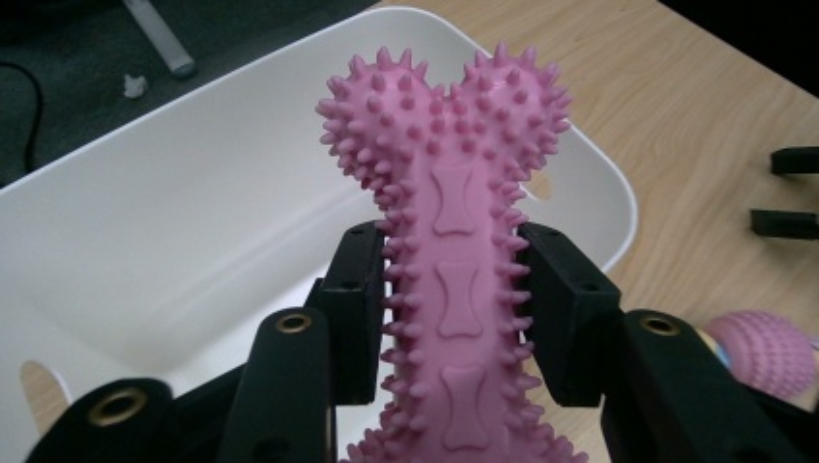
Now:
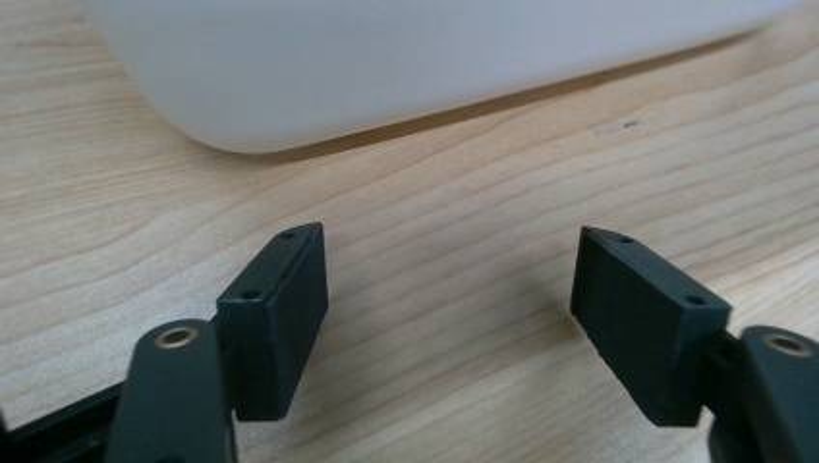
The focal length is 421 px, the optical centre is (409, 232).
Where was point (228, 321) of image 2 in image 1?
on the gripper
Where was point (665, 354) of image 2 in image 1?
on the gripper
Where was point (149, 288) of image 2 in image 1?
out of view
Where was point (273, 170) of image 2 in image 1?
out of view
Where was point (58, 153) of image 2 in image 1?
out of view
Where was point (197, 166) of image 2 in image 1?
out of view
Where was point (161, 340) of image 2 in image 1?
on the gripper
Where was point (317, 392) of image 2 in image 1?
out of view
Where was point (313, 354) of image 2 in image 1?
out of view
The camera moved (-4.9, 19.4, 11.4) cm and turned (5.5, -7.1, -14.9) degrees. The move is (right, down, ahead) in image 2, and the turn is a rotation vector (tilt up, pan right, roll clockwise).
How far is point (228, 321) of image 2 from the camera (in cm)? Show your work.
Match in image 1: it moves with the camera, so can't triangulate
Estimated depth ≈ 6.5 cm
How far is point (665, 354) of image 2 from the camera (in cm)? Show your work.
Match in image 1: it moves with the camera, so can't triangulate
Estimated depth ≈ 6.5 cm
